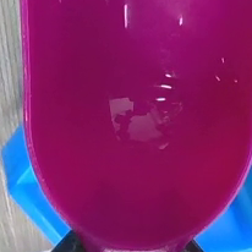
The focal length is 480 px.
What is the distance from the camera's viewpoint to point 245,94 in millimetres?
115

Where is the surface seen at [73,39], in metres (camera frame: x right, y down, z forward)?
(-0.012, -0.020, 0.116)

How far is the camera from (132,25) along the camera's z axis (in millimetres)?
116

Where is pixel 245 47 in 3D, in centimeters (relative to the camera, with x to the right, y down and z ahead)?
(2.8, -1.8, 11.4)

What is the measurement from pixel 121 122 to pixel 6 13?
158mm

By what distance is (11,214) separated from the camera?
0.467 m

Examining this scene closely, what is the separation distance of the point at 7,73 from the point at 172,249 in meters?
0.205

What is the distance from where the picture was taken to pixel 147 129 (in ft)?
0.392

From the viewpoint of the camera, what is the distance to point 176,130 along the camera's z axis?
4.69 inches

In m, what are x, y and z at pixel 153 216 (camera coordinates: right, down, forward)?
(0.007, 0.022, 0.116)

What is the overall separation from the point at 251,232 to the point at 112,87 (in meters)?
0.322

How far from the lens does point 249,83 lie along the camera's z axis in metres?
0.115

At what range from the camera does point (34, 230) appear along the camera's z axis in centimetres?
51.9

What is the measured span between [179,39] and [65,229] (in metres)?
0.200

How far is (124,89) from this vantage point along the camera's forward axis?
0.119 meters

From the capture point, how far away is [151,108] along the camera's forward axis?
0.119m
